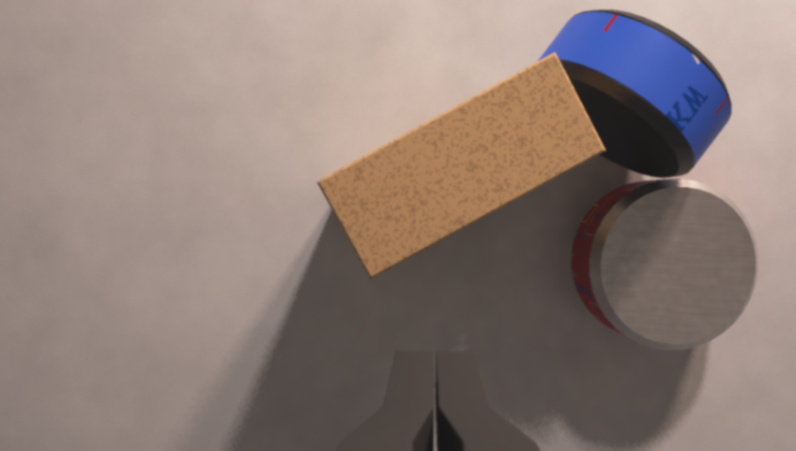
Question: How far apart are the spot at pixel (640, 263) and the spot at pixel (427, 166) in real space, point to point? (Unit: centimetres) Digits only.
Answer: 15.1

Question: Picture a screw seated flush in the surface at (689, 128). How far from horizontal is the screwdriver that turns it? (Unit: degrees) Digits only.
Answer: 62

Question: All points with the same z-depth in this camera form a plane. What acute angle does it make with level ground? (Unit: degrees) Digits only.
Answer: 3

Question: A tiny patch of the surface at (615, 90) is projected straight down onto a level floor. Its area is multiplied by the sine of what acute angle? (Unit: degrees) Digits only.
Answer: 42

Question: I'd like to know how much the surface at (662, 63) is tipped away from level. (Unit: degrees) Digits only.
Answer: 9

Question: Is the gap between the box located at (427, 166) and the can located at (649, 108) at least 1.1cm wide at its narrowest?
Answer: Yes.

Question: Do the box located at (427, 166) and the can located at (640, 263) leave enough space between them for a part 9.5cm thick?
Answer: No.

